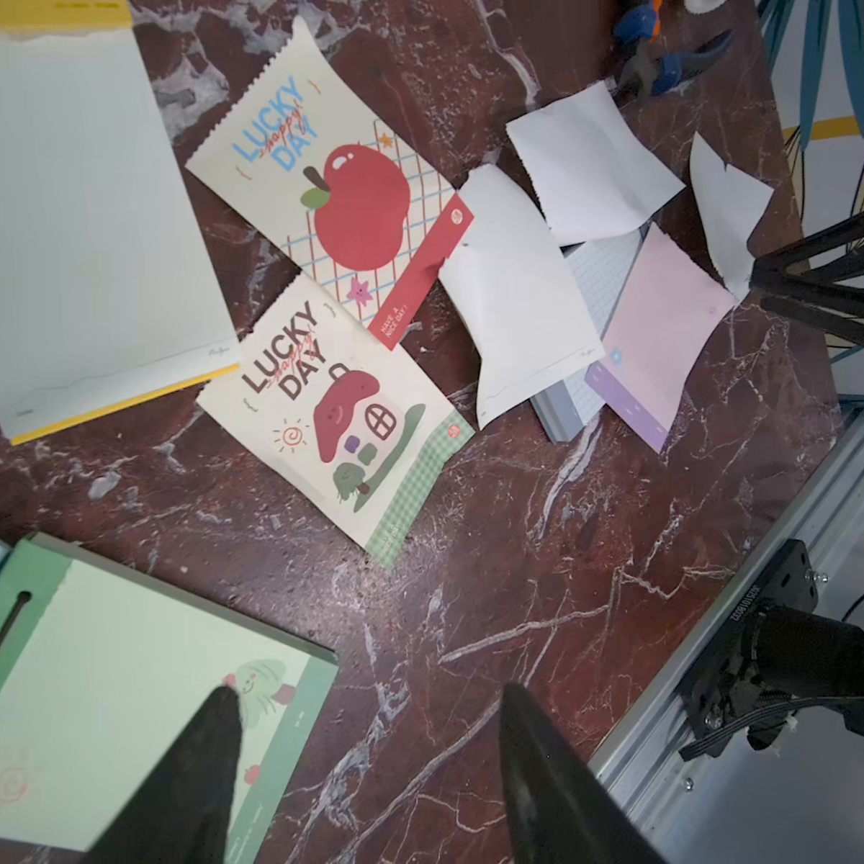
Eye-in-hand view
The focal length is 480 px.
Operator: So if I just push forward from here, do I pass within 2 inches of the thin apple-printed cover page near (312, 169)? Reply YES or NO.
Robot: NO
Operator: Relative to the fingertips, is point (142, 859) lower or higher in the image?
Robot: Point (142, 859) is lower in the image.
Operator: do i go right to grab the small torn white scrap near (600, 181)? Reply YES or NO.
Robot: YES
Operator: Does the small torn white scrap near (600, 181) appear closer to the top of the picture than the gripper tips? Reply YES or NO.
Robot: YES.
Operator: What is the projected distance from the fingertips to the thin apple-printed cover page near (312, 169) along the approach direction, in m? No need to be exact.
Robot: It's 0.20 meters.
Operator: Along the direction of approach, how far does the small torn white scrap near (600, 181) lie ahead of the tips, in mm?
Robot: It's 270 millimeters.
